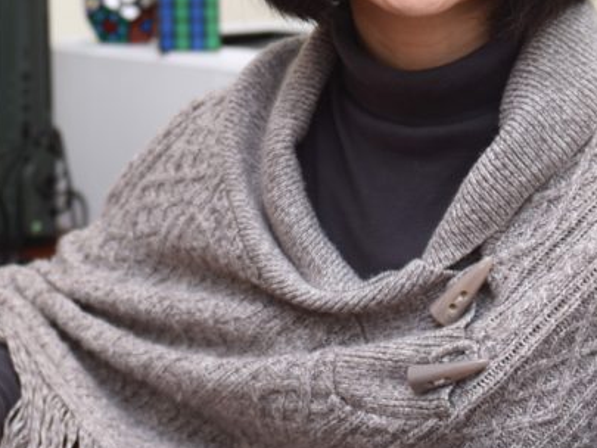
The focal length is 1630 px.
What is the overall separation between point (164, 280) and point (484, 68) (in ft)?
1.13

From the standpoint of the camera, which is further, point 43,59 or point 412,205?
point 43,59

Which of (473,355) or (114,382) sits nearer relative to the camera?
(473,355)

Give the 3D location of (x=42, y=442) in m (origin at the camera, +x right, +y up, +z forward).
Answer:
(-0.20, -0.18, 1.30)

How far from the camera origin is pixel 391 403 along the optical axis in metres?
1.18

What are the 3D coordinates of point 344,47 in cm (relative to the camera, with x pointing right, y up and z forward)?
(4, 15, 135)

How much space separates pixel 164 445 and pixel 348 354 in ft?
0.69

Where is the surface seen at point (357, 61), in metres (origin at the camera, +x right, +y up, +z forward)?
(0.05, 0.13, 1.33)

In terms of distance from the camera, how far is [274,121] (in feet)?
4.49

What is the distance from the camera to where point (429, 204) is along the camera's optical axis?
1.29 m

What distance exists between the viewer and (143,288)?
1406 millimetres

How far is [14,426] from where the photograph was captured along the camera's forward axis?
1.33m

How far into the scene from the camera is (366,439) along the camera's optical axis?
121 centimetres

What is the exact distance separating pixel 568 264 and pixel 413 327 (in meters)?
0.13

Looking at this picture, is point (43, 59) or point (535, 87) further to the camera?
point (43, 59)

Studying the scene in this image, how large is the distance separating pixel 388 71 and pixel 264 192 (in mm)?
144

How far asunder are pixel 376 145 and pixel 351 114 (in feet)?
0.15

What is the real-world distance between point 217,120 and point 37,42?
520mm

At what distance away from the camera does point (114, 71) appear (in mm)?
1928

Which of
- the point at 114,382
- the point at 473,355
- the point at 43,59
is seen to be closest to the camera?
the point at 473,355

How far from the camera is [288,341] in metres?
1.29

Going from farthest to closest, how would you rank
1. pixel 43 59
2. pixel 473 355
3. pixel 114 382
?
pixel 43 59
pixel 114 382
pixel 473 355

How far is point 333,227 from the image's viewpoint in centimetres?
134
